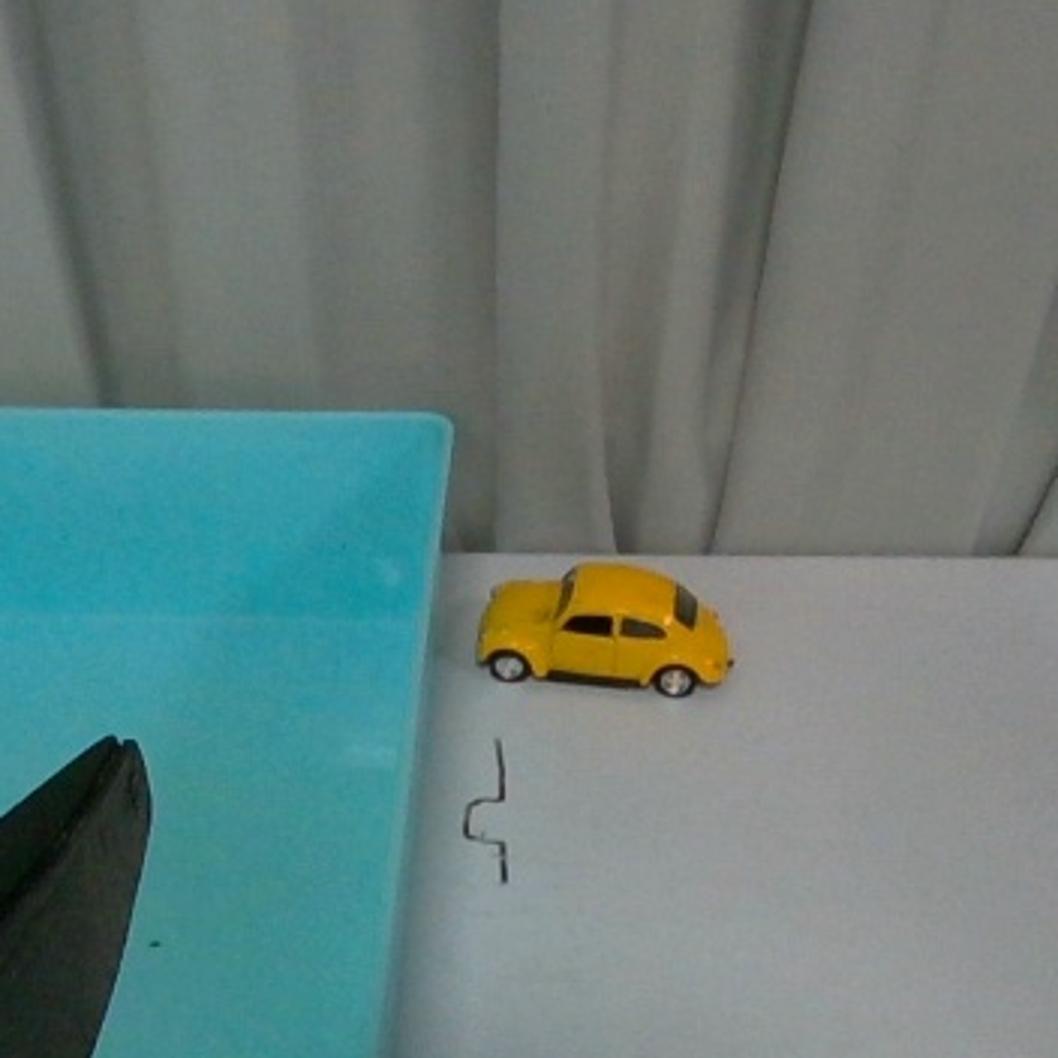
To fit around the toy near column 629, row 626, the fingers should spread 47 millimetres.
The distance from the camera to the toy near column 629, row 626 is 487 millimetres.
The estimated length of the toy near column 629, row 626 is 102 millimetres.
